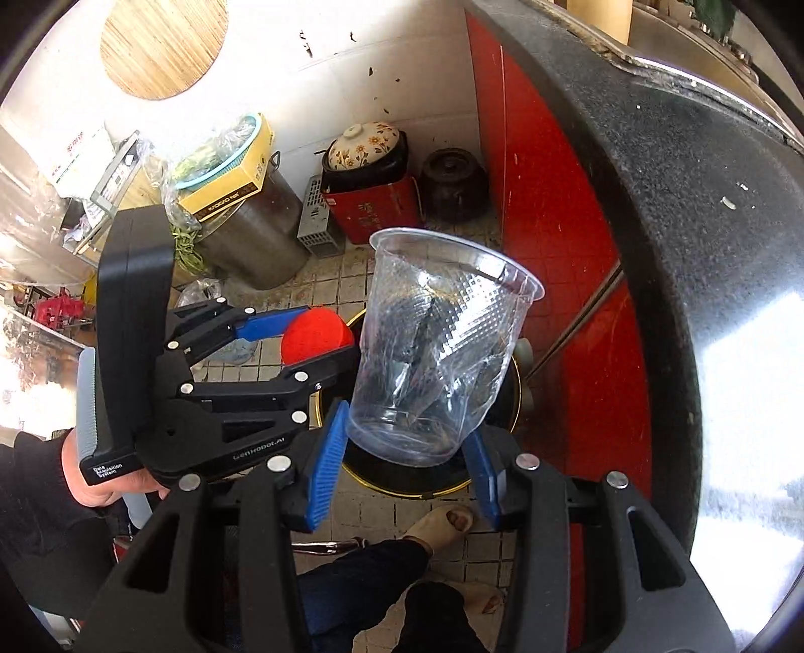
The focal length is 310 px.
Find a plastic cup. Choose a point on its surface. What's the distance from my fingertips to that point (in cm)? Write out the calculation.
Where the fingertips would meet: pixel (407, 416), depth ≈ 12.9 cm
Plastic cup: pixel (442, 352), depth ≈ 9.4 cm
Forward = object depth - fingertip depth = 9.4 - 12.9 = -3.5 cm
Right of the fingertips ≈ 1.0 cm
Down from the fingertips ≈ -3.0 cm
Distance = √(forward² + right² + down²) = √((-3.5)² + 1.0² + (-3.0)²) = 4.7 cm
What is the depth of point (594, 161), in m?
0.104
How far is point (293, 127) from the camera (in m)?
0.799
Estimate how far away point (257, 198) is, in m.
0.757
